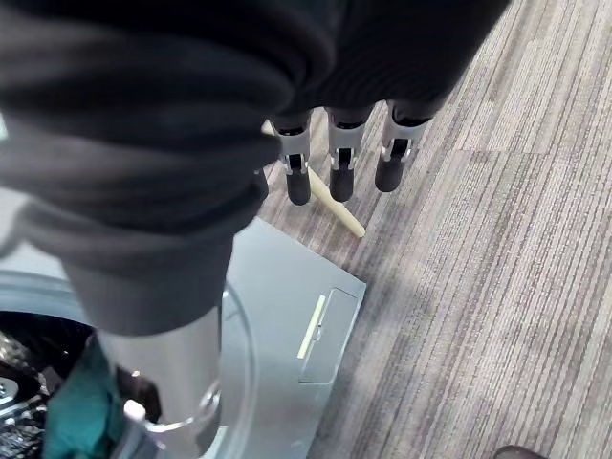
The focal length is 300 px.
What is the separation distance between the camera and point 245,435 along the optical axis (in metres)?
0.353

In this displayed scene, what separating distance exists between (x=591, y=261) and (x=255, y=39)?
524mm

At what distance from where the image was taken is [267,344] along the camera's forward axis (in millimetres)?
357

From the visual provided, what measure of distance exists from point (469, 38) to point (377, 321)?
48.6 cm

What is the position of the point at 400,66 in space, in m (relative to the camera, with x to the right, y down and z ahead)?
(0.026, -0.042, 0.072)

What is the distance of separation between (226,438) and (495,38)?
838mm

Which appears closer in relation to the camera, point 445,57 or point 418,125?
point 445,57

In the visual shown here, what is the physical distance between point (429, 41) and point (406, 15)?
0.011 metres

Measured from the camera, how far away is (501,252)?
1.473 ft

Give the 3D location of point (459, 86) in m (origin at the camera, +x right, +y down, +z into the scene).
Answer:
(0.339, -0.319, 0.612)

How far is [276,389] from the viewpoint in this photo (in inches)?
15.13

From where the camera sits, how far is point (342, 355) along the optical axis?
52.0 cm

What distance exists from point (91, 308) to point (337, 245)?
569mm

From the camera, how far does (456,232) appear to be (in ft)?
1.616

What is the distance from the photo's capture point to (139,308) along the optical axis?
0.208 feet

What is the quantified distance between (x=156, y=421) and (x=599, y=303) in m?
0.506

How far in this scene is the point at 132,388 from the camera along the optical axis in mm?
78

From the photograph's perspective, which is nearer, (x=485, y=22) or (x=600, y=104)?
(x=485, y=22)

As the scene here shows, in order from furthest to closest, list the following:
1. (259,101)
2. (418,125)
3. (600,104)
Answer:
(600,104) → (418,125) → (259,101)

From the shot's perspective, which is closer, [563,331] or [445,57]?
[445,57]

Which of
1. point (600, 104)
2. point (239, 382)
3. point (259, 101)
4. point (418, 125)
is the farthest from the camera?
point (600, 104)

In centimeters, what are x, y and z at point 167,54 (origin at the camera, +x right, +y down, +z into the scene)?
(-1.7, -2.6, 4.1)

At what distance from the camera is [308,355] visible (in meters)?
0.420
